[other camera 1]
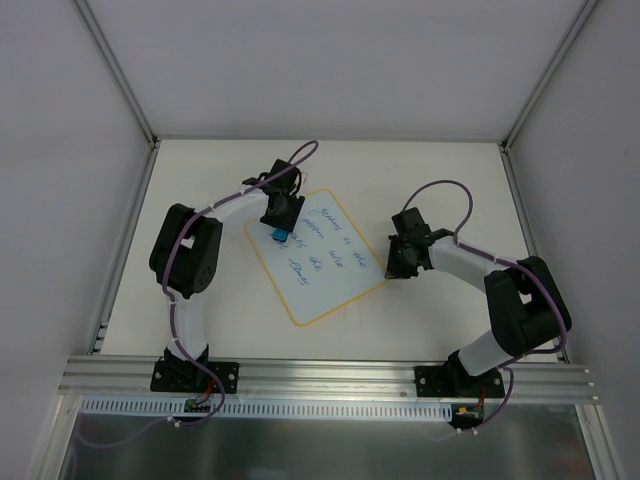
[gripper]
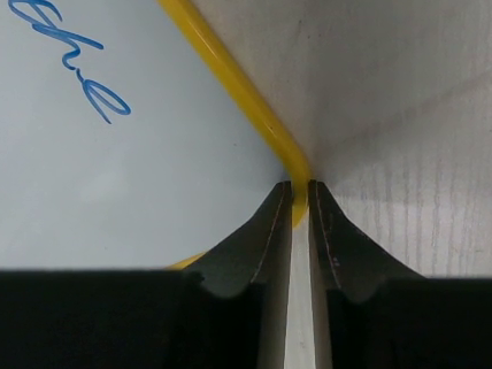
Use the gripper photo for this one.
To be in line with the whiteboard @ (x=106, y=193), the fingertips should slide 3 inches left.
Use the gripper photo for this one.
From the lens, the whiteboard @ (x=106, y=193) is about 7 inches away.
